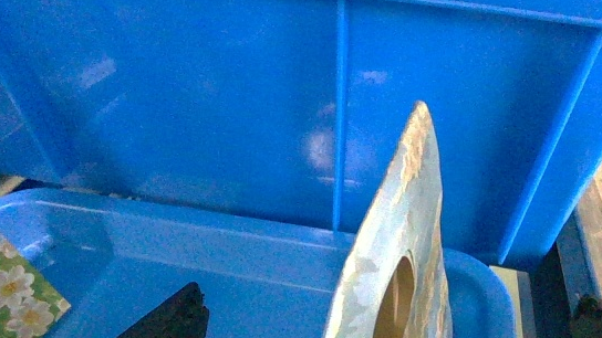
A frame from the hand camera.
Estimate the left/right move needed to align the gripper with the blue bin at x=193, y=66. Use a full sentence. The left-right offset of the blue bin at x=193, y=66 with respect to the end effector is 8.4 centimeters to the left.
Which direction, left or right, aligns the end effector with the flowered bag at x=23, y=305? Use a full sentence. The lateral correction needed for the flowered bag at x=23, y=305 is to the left.
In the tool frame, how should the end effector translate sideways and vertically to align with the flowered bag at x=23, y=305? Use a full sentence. To center the flowered bag at x=23, y=305 on the tool axis, the gripper moves 17.4 centimeters to the left and 8.8 centimeters down.
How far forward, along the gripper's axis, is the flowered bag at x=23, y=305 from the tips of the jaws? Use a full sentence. Counting only the direction the gripper points, the flowered bag at x=23, y=305 is ahead of the jaw tips by 8.7 centimeters.
